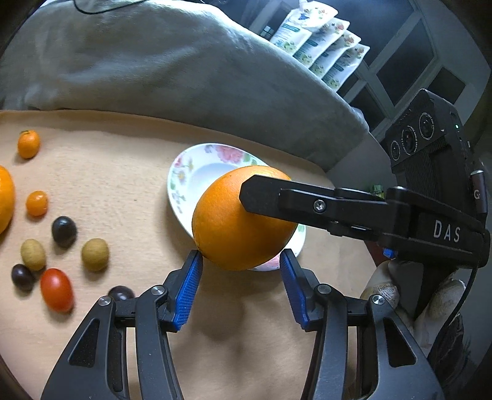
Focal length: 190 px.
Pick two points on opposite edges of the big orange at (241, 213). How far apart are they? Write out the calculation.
Real span ≈ 6.1 cm
Endpoints: (235, 169), (250, 268)
Apparent span = √((250 - 235)² + (268 - 169)²) = 100 px
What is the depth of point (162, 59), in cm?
16.5
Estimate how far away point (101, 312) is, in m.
0.053
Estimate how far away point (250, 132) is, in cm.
32.2
